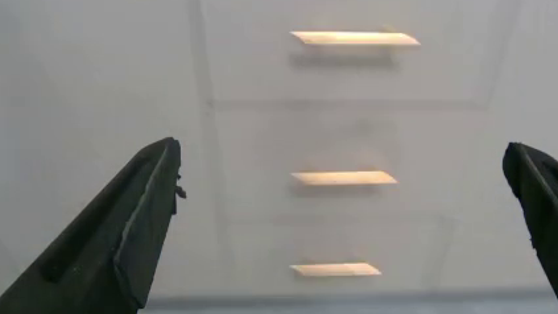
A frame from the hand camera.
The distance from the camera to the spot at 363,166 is 0.696 meters.
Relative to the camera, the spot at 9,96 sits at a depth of 0.622 meters.
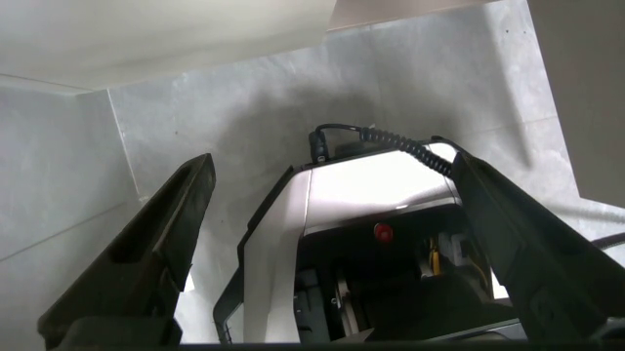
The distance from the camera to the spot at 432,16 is 0.639 meters.
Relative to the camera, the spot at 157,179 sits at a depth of 0.677 meters.
